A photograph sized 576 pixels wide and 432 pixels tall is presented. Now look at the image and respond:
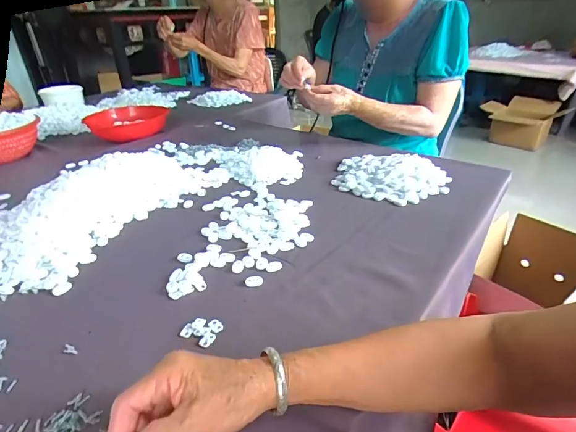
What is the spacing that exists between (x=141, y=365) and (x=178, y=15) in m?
2.320

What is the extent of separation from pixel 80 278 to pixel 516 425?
54.6cm

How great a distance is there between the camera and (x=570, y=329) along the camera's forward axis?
0.928 ft

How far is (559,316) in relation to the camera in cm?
29.5

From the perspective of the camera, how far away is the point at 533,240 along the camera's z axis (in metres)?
1.077

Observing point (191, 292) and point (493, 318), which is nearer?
point (493, 318)

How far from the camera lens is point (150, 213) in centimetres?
65.7

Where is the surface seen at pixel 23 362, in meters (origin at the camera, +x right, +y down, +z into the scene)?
(-0.278, 0.154, 0.379)

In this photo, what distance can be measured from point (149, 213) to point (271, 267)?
0.928 ft

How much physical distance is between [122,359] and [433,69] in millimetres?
855

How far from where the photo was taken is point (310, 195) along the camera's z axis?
703mm

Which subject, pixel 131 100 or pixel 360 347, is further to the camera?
pixel 131 100

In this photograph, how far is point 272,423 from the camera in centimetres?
31.7

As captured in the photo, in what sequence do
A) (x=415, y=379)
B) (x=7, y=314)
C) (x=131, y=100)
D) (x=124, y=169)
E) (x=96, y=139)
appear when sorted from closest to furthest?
(x=415, y=379) < (x=7, y=314) < (x=124, y=169) < (x=96, y=139) < (x=131, y=100)

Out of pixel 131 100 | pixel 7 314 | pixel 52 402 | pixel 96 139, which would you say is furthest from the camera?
pixel 131 100

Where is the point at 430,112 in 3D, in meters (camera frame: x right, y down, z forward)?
(0.342, -0.250, 0.865)

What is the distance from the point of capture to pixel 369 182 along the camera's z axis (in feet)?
2.333

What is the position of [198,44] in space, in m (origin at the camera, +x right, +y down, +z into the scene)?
(-0.356, -0.679, 1.427)

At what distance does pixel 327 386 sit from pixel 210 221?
0.372m

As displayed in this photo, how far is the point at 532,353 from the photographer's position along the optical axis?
0.958ft

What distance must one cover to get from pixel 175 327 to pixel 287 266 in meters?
0.169

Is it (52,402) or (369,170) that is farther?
(369,170)

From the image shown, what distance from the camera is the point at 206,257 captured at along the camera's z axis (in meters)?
0.522
